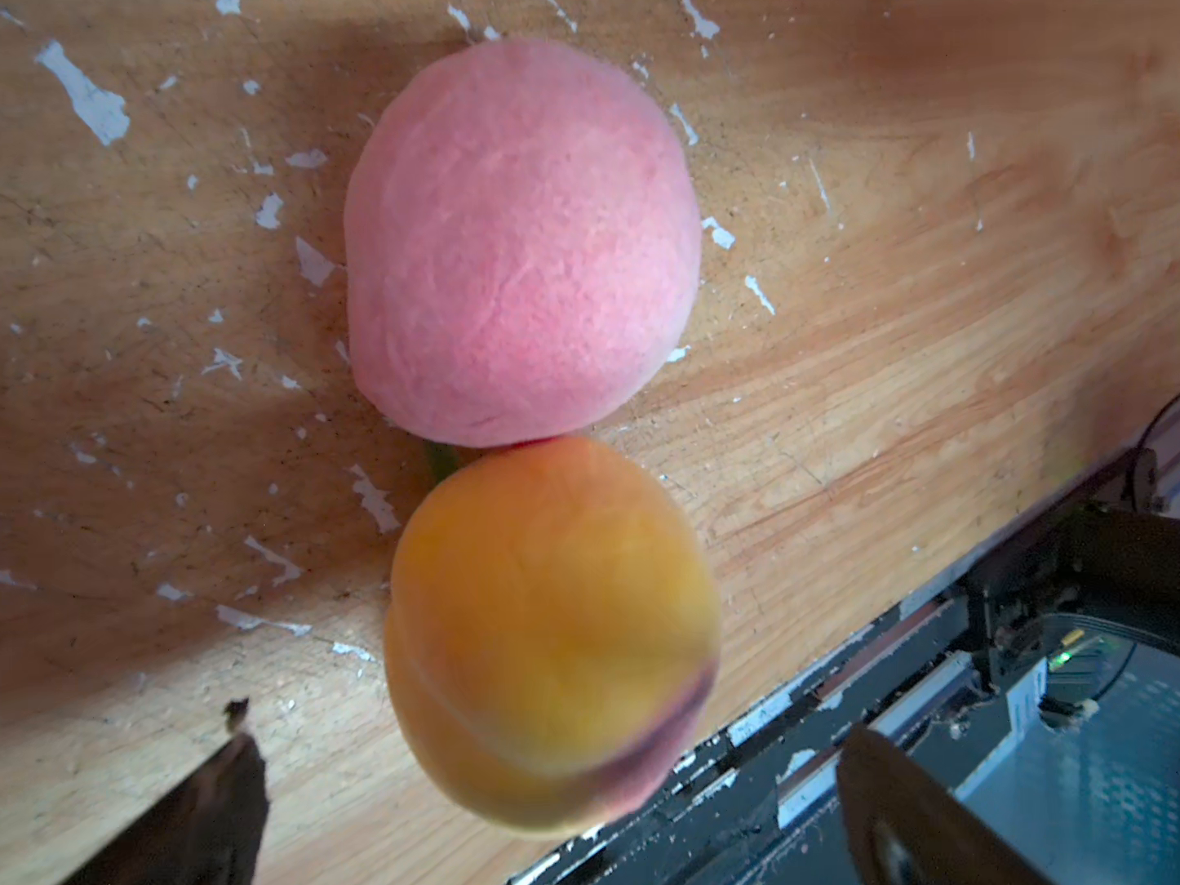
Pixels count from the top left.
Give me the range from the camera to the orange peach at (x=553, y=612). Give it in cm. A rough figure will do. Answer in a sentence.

It's roughly 10 centimeters from the lens.

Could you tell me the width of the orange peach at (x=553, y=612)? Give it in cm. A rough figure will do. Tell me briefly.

About 7 centimeters across.

